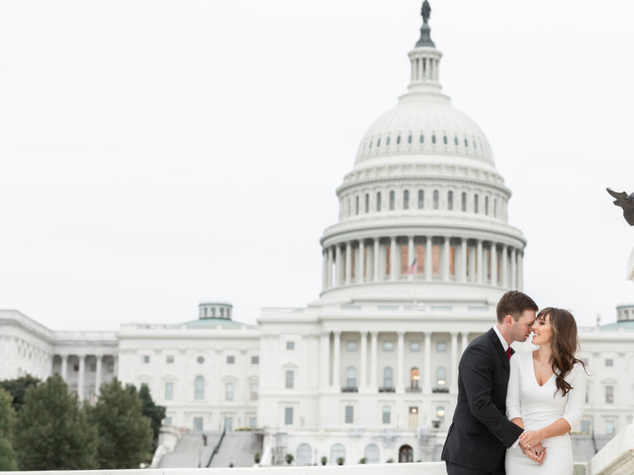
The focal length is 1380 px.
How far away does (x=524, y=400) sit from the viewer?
1351 cm

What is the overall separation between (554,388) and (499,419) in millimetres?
675

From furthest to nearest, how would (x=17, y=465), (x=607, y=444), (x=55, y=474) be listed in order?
(x=17, y=465)
(x=55, y=474)
(x=607, y=444)

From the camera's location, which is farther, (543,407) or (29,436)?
(29,436)

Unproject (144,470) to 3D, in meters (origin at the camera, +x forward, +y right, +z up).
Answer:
(15.35, -1.91, -2.59)

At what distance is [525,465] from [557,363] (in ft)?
3.36

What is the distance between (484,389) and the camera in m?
13.3

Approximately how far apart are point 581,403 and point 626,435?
2.69 metres

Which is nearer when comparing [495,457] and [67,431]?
[495,457]

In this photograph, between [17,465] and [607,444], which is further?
[17,465]

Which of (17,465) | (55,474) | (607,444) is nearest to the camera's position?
(607,444)

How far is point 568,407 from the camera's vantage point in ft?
43.6

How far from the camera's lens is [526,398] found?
44.2ft

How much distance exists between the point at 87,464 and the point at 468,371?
68529 millimetres

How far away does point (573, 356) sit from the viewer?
13.2 meters

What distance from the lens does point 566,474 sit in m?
13.1

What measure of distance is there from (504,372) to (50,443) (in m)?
68.4

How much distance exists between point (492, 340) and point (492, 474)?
1.31 metres

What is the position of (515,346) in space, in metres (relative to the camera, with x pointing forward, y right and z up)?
(48.77, 7.02, -3.84)

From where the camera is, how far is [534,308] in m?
13.7

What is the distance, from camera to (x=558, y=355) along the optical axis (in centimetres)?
1315

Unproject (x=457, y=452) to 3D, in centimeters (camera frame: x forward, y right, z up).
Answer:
(1353, 138, -210)

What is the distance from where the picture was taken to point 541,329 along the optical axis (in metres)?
13.3
